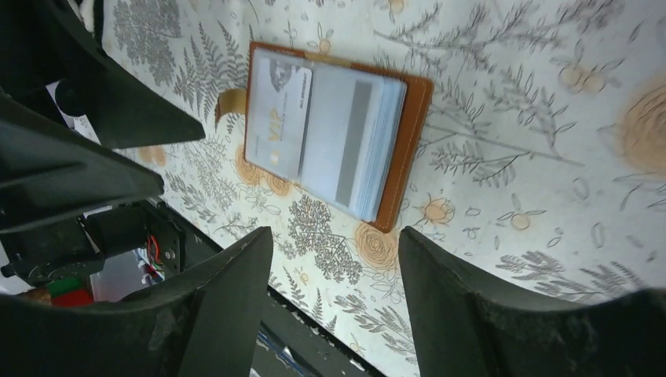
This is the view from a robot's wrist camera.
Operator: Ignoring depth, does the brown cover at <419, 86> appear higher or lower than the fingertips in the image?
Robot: higher
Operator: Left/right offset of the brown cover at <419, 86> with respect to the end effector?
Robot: 50 mm to the right
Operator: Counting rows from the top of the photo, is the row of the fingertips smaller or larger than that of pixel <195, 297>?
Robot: smaller
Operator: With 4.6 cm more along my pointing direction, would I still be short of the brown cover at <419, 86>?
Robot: yes
